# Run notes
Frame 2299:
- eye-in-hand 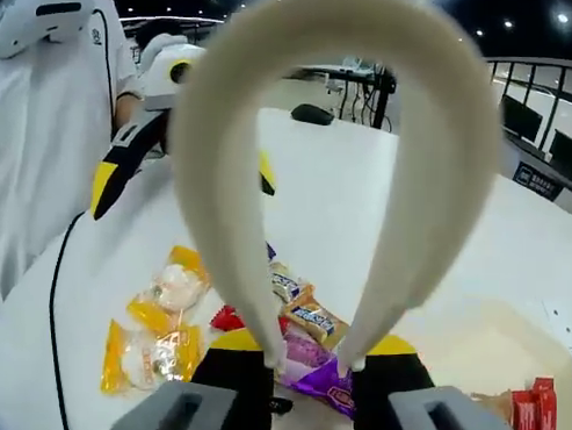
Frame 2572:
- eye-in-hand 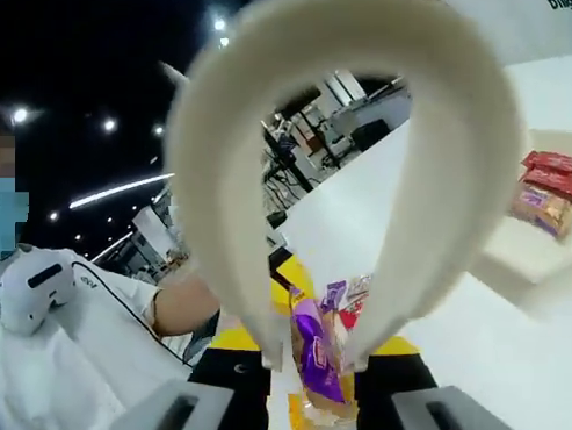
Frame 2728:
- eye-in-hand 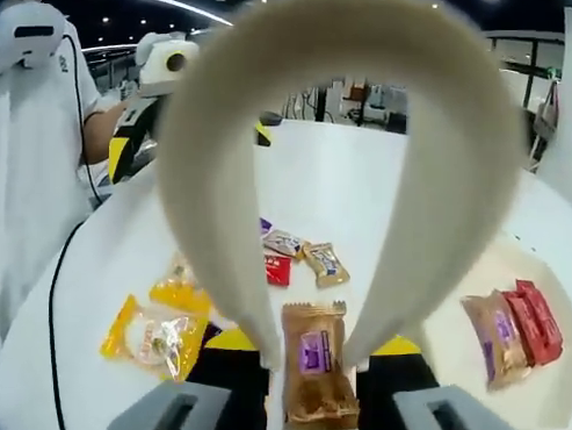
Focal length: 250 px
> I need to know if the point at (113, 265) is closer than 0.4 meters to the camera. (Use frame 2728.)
Yes
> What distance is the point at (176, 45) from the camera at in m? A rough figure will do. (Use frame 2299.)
0.19
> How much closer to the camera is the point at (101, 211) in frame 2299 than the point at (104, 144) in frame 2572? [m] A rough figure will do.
3.03
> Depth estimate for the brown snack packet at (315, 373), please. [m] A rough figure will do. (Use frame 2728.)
0.11
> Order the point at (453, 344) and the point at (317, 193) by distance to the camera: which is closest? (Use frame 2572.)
point at (453, 344)
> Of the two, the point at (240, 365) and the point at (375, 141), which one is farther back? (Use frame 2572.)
point at (375, 141)
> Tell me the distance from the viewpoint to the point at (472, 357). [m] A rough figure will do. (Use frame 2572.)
0.10
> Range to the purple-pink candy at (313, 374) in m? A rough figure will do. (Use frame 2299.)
0.11
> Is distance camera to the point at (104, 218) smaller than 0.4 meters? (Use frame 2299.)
Yes
